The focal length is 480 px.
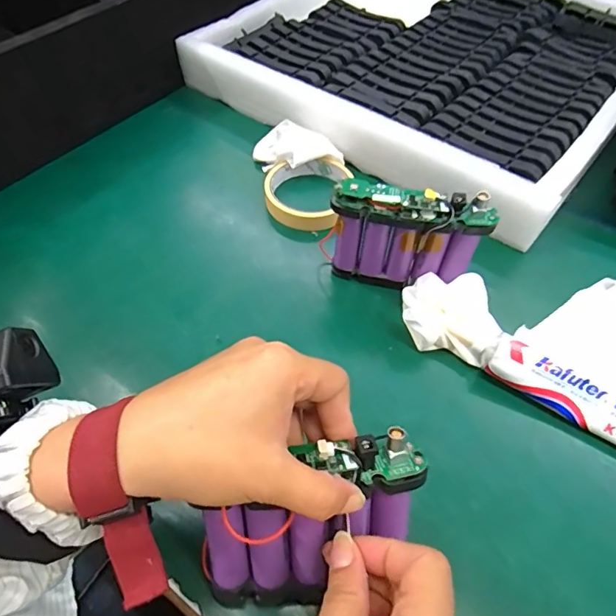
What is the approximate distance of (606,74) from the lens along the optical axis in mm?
527

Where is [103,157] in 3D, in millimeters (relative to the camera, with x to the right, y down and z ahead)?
(-222, -164, 506)

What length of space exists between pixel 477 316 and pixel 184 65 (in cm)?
45.4

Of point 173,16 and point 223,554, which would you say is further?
point 173,16

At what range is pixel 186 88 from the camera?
1.925 ft

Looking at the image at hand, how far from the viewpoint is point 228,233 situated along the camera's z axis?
45.1 centimetres

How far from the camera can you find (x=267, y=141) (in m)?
0.497

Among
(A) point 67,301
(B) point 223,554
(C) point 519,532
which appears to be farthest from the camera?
(A) point 67,301

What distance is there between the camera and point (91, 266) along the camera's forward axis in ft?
1.388

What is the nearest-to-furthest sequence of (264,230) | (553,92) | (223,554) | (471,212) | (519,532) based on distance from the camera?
(223,554) < (519,532) < (471,212) < (264,230) < (553,92)

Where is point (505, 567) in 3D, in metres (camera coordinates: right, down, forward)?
(0.113, 0.149, 0.280)

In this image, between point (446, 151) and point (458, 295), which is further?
point (446, 151)

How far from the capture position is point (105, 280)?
0.419m

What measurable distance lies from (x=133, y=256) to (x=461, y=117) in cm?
35.2

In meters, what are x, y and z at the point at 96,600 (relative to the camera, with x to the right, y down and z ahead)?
(-0.186, 0.258, 0.422)

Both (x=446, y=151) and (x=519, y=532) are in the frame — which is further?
(x=446, y=151)

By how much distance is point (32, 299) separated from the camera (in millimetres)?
401

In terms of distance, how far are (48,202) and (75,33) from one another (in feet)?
0.543

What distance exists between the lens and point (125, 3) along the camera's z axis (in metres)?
0.476

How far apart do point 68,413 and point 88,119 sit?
16.45 inches

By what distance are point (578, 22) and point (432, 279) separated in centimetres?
45.7

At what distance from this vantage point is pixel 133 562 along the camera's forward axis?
0.203 meters

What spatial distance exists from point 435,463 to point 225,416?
180mm
